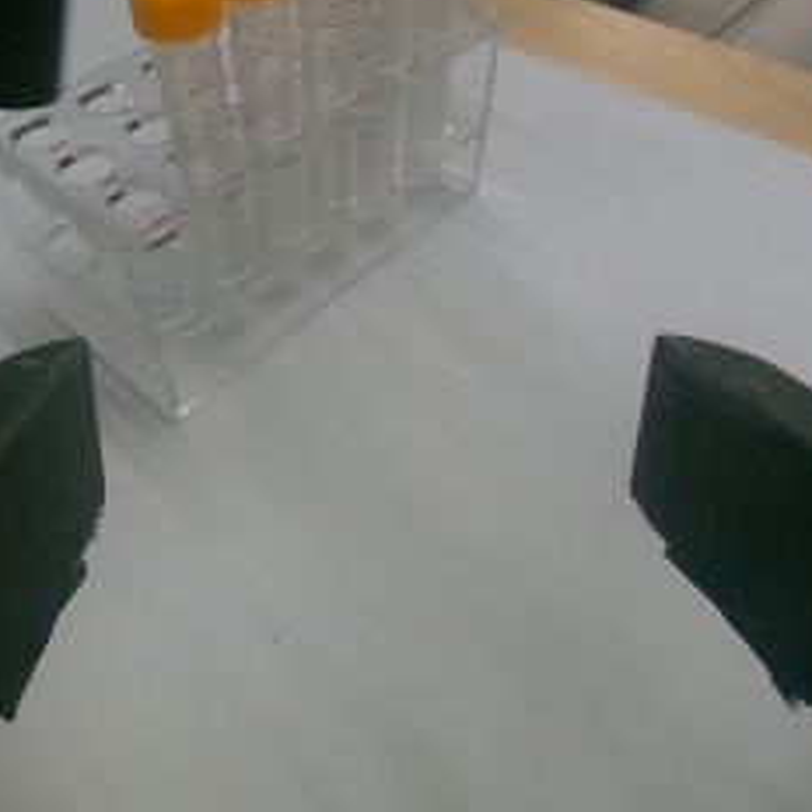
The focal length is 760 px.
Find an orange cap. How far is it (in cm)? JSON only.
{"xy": [176, 12], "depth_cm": 16.9}
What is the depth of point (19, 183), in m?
0.22
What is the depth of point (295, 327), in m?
0.27
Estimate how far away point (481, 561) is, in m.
0.21
